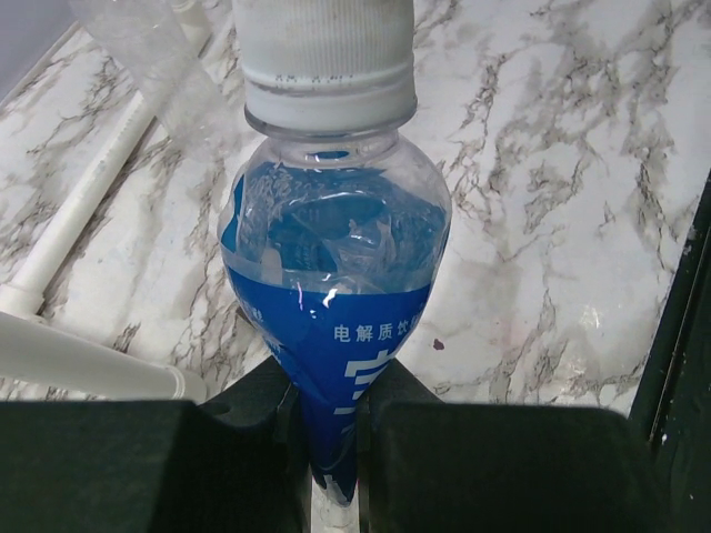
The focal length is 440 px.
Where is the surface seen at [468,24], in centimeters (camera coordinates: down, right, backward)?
(-26.4, 11.7, -46.1)

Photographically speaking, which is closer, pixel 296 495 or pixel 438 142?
pixel 296 495

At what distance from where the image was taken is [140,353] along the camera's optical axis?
36.8 cm

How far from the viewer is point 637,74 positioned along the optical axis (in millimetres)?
410

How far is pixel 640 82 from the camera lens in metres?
0.406

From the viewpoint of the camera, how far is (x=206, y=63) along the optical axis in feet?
1.604

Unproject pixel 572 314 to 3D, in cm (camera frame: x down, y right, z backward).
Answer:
(3.3, 16.5, -33.5)

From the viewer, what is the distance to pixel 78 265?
0.409 m

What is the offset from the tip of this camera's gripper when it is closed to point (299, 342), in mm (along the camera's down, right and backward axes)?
(-6, -4, 69)

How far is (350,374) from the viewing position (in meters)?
0.081

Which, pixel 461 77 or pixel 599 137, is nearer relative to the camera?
pixel 599 137

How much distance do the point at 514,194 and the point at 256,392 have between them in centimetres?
34.7

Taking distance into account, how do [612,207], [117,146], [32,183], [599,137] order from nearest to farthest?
1. [612,207]
2. [599,137]
3. [117,146]
4. [32,183]

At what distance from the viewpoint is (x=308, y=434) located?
9.2 cm

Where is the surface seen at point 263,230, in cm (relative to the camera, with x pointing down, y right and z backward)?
(-0.8, -1.8, -8.1)

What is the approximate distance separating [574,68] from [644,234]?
18.5 centimetres

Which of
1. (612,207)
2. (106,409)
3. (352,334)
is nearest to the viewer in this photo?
(106,409)

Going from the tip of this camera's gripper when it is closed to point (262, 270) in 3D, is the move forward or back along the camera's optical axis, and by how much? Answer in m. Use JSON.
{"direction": "back", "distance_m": 0.069}

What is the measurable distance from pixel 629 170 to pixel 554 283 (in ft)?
0.422

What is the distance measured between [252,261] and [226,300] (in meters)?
0.311

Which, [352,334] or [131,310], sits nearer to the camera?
[352,334]

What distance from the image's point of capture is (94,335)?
1.246ft

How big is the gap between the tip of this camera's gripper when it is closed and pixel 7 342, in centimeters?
13.8

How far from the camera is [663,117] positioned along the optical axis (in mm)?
390

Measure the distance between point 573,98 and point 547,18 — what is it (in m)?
0.109

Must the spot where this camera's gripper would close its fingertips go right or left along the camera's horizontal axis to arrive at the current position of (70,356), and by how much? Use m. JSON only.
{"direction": "left", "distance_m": 0.132}

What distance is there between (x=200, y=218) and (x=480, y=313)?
0.269 meters
